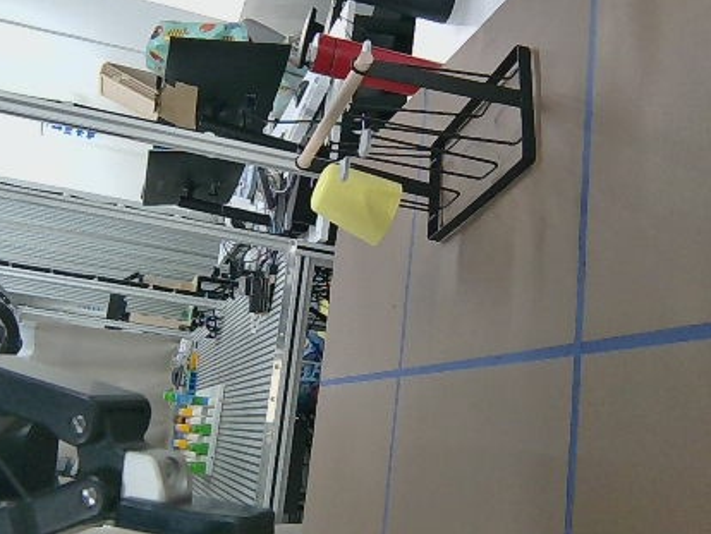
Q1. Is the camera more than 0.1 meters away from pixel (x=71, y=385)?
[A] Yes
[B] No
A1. A

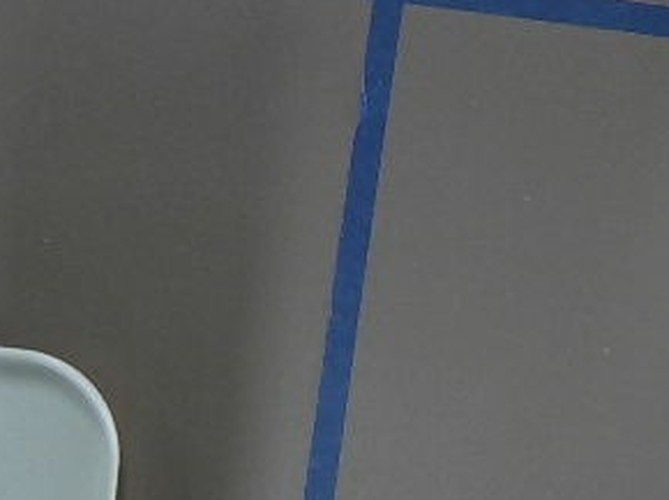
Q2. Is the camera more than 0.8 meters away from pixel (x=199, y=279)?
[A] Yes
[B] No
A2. B

